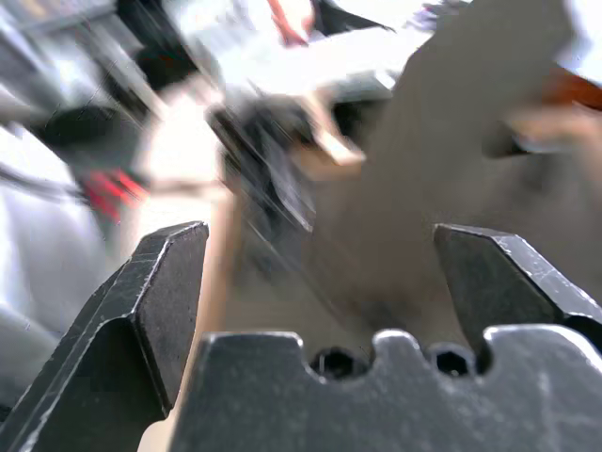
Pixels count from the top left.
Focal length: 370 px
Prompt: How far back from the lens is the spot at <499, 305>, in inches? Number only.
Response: 2.9

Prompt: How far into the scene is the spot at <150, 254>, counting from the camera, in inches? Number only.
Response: 2.9

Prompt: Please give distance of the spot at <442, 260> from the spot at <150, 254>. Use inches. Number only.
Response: 2.9

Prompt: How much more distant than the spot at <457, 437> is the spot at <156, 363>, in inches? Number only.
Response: 1.0

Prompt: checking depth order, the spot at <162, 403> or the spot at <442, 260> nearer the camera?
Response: spot at <162, 403>

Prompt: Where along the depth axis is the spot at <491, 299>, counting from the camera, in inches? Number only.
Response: 3.0

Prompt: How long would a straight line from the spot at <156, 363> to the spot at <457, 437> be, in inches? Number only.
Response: 2.0

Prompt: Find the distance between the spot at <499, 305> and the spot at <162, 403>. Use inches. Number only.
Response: 2.7

